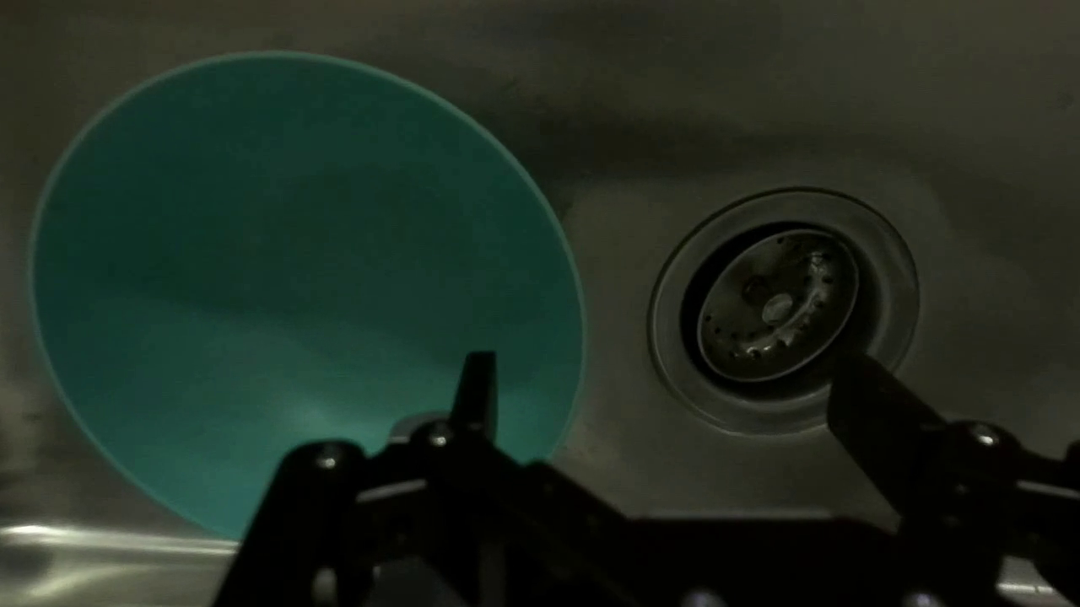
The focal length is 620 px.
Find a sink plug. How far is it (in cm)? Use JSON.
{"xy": [776, 308], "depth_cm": 28.1}
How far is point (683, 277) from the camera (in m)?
0.264
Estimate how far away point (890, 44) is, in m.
0.227
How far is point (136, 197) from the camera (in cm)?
20.3
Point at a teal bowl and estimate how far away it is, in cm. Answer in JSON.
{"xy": [295, 254], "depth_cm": 24.7}
